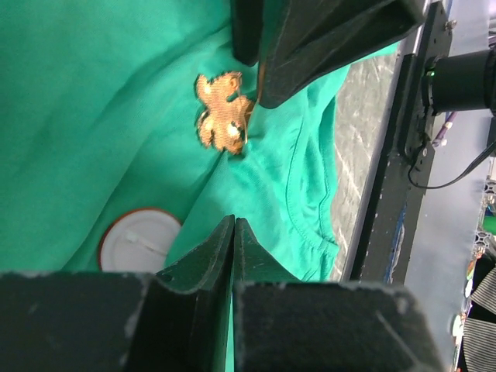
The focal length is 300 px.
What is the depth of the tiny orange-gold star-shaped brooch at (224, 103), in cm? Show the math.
True size: about 4.1 cm
Opposite edges: (224, 74), (226, 149)
Size in the image = sqrt((226 - 224)^2 + (149 - 74)^2) = 75 px
Distance from the camera = focal length * true size / size in the image = 300 * 4.1 / 75 = 16.4 cm
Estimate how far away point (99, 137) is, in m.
0.13
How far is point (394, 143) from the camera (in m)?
0.33
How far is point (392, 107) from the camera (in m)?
0.33
